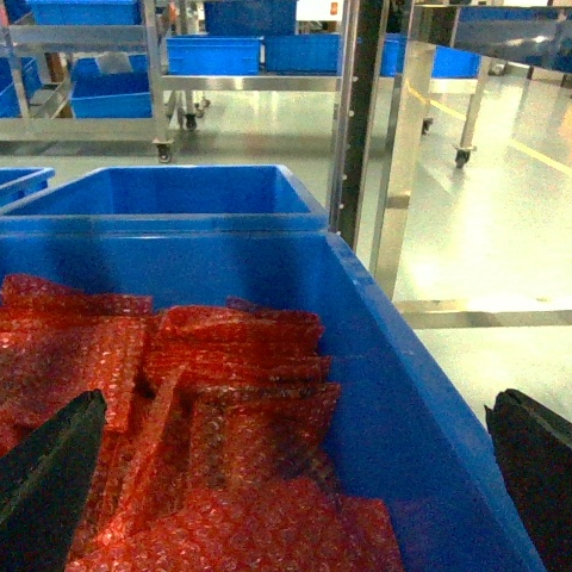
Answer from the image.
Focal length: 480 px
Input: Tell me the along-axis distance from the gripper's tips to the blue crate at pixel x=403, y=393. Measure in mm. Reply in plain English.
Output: To be level with the blue crate at pixel x=403, y=393, the gripper must still advance 102 mm.
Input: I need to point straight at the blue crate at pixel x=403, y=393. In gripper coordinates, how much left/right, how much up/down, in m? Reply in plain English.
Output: Aligning the claw with the blue crate at pixel x=403, y=393 in the end effector's frame takes 0.063 m to the right and 0.088 m down.
